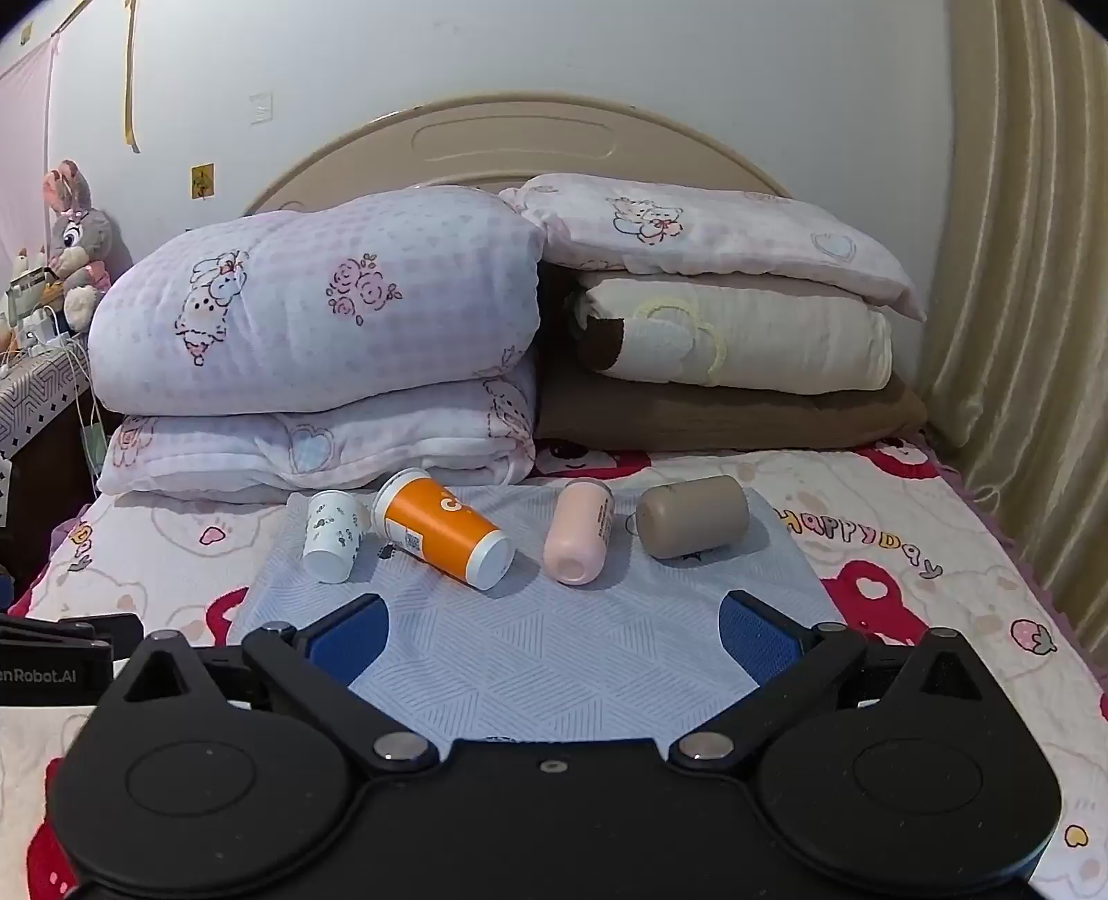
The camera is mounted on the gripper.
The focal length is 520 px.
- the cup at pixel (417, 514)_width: 7 cm.
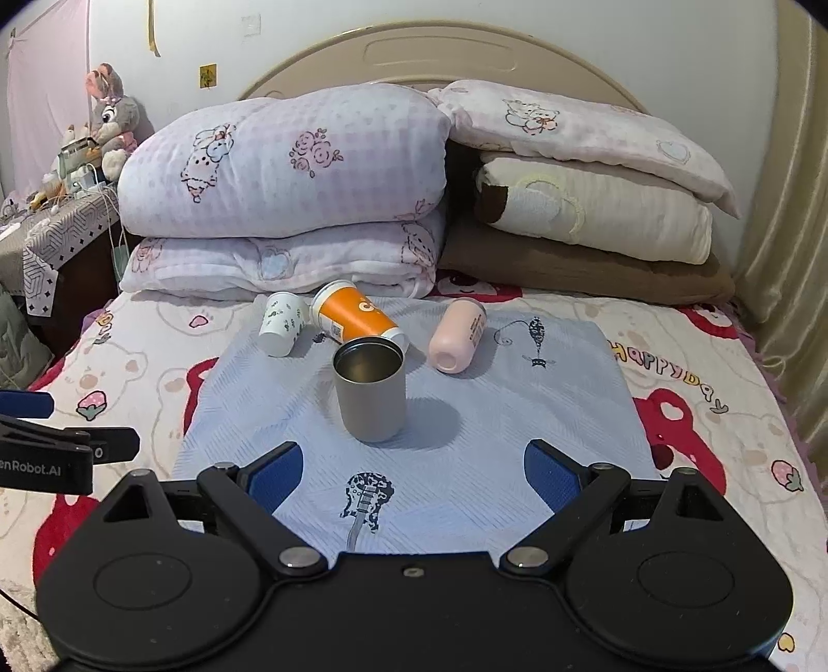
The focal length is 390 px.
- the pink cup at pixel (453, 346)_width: 6 cm.
